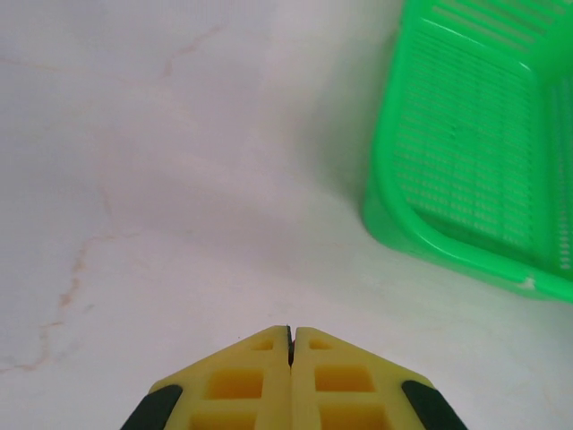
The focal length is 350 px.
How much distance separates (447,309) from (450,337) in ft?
0.075

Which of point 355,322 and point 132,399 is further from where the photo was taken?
point 355,322

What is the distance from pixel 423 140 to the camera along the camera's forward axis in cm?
36.0

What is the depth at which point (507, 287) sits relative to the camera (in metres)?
0.295

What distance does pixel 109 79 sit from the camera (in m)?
0.304

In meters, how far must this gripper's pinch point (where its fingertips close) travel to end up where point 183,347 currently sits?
0.178

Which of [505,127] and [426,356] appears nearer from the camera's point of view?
[426,356]

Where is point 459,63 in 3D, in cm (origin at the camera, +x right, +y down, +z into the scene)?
(20.6, -18.1, 41.6)

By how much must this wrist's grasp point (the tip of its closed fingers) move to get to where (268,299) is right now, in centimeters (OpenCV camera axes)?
(-1.6, 3.0, 17.7)

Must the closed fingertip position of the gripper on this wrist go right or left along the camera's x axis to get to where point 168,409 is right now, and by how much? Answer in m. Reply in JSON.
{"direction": "left", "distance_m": 0.021}

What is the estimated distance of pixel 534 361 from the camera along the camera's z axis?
30.7cm

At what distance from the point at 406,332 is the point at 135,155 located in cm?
26.4

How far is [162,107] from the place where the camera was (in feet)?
1.007

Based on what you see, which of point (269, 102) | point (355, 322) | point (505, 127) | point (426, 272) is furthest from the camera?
point (505, 127)

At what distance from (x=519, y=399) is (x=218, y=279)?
268 mm

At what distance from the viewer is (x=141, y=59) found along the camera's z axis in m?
0.319

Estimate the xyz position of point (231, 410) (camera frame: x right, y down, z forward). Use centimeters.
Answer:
(-0.9, 3.3, 5.9)

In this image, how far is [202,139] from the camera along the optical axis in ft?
1.001

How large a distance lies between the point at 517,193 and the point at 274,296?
0.280 metres

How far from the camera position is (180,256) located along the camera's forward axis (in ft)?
0.874

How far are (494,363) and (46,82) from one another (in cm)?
44.4

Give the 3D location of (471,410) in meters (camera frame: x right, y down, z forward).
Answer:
(0.147, 0.156, 0.278)

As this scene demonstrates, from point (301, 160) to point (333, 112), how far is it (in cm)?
6.9

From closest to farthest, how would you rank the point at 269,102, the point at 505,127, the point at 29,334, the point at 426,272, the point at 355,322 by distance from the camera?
the point at 29,334, the point at 355,322, the point at 426,272, the point at 269,102, the point at 505,127

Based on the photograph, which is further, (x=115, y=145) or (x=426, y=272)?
(x=426, y=272)

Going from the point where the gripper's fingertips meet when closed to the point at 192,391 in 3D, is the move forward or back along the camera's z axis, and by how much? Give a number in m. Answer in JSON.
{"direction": "back", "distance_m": 0.031}

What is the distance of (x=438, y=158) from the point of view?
35.6 cm
